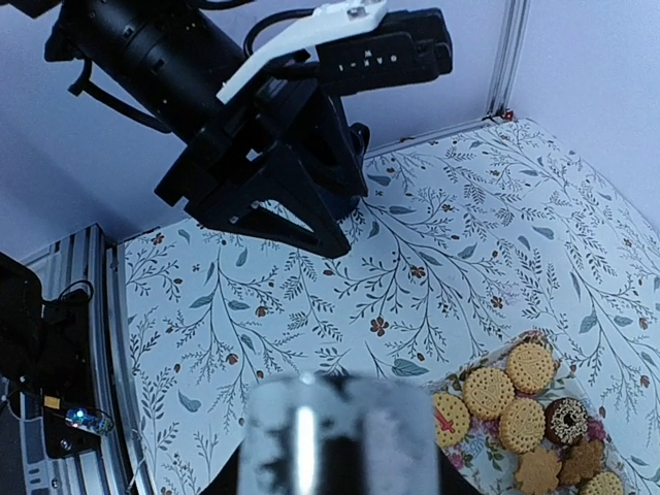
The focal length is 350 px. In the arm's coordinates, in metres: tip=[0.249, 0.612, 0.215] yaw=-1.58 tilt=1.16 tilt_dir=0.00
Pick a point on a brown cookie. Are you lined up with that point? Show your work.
Brown cookie: at (539, 466)
Where the gripper would land if lowered straight down: (346, 471)
Error right in the picture ~ 0.158 m
Error up in the picture ~ -0.022 m
Picture right, in the arm's axes = (cos(yaw), sin(yaw)) = (cos(-1.58), sin(-1.58)) = (-0.009, -1.000)
Picture up, in the arm's axes = (-sin(yaw), cos(yaw)) = (1.000, -0.009)
Move = error right * picture right + error up * picture up = 0.158 * (-0.009, -1.000) + (-0.022) * (1.000, -0.009) = (-0.023, -0.158) m
Goal = tip + move = (0.249, 0.612) + (-0.023, -0.158) = (0.226, 0.454) m
Distance to move = sqrt((-0.023)**2 + (-0.158)**2) = 0.160 m
Lined up (within 0.02 m)? 0.160 >= 0.02, so no
